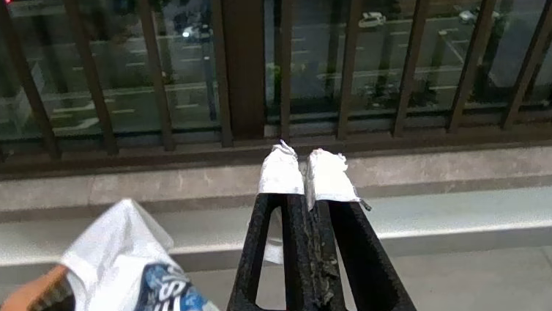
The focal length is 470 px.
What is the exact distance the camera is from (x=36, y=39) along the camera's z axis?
887mm

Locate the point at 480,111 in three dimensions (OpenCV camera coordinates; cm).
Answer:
(46.0, -9.8, 108.9)

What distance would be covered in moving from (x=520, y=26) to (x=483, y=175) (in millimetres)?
309

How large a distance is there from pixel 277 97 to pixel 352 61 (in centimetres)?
17.6

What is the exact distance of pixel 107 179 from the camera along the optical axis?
104.2 centimetres

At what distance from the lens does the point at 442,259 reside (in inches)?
46.53

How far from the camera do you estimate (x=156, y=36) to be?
904 mm

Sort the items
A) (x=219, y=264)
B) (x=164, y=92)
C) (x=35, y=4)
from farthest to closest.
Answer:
(x=219, y=264) → (x=164, y=92) → (x=35, y=4)

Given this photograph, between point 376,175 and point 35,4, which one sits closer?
point 35,4

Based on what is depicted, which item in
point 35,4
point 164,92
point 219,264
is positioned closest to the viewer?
point 35,4

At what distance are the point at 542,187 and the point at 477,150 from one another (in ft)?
0.505

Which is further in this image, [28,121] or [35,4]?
[28,121]

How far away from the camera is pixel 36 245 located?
42.74 inches

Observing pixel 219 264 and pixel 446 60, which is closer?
pixel 446 60

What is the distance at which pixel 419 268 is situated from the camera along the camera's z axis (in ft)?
3.816

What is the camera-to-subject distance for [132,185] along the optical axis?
1.028 meters

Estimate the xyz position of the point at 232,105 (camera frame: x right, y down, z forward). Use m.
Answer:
(-0.092, -0.104, 1.004)

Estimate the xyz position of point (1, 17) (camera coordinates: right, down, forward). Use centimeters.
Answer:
(-48.4, -24.2, 83.5)

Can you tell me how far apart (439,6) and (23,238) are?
1.014 m

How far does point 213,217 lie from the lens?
3.560 feet

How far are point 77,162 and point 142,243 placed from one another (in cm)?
29.3

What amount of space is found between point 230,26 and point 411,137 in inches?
17.99

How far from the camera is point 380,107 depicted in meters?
1.062
